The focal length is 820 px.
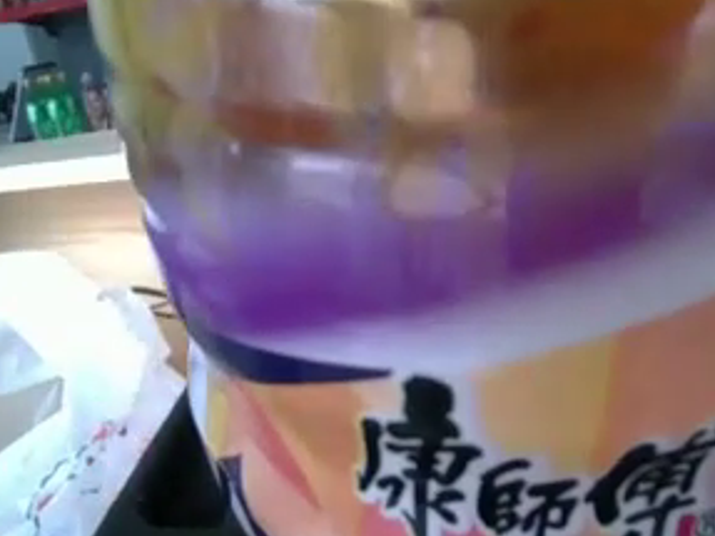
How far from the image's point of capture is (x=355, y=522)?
0.07 metres

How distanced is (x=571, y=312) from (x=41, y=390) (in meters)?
0.63

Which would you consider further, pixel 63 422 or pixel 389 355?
pixel 63 422

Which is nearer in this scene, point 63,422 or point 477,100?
point 477,100

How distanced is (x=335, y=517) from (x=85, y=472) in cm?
41.2

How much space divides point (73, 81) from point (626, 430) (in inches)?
97.27

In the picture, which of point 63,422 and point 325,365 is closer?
point 325,365

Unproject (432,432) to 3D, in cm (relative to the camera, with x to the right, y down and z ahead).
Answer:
(0.6, 1.2, 6.0)

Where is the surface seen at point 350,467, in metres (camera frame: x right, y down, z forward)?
(0.000, 0.016, 0.064)

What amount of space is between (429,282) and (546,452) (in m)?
0.02

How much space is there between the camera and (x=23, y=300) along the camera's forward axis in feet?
1.88

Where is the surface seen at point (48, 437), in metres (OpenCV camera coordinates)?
(-0.162, 0.090, 0.443)

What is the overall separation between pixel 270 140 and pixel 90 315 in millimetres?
519

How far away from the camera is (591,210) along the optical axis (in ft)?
0.17

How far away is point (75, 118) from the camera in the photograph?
2307 mm

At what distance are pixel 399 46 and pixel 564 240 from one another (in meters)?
0.02

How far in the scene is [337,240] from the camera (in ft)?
0.18

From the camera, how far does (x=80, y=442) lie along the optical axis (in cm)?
45.0

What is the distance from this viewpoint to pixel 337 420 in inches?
2.47

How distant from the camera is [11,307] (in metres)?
0.58

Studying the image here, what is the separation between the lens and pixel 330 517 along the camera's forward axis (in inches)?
2.67
